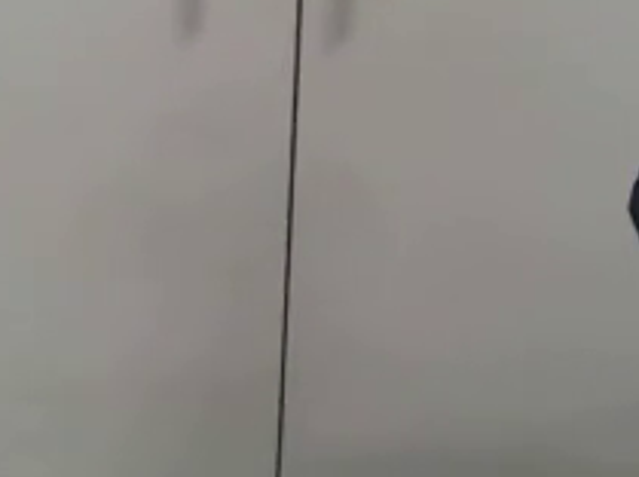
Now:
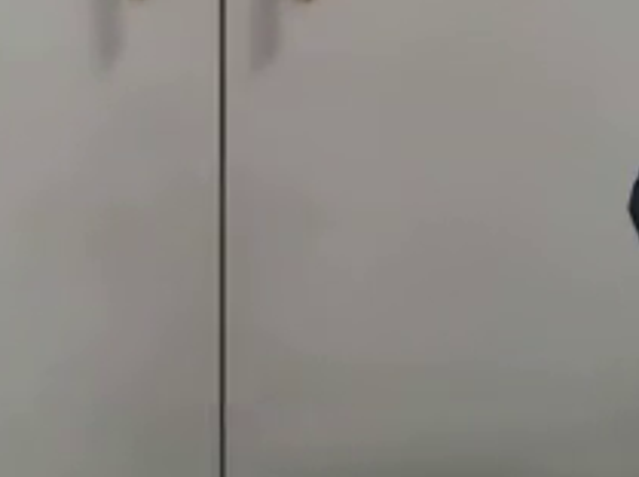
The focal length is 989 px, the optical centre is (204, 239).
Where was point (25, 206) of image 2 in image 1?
[103, 174]
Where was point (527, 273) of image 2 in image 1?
[588, 257]
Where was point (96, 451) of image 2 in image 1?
[158, 417]
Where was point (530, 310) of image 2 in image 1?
[589, 294]
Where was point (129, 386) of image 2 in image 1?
[194, 354]
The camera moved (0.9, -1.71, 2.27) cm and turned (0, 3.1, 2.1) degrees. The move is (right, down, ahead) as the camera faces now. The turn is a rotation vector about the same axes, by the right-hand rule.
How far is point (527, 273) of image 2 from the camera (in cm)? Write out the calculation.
Same point in image 1: (588, 257)
Lens distortion: small
Without the rotation = (588, 257) rotated by (0, -3.1, -2.1) degrees = (528, 244)
Parallax in y = 244 - 273 = -29 px
Pixels from centre = 244 - 239 = 5 px
Depth = (focal length · move down - pixels from centre · move ahead) / parallax = (989 · (-1.71) - 5 · 2.27) / (-29) = (-1691.19 - 11.35) / (-29) = -1702.54 / (-29) = 58.7 cm
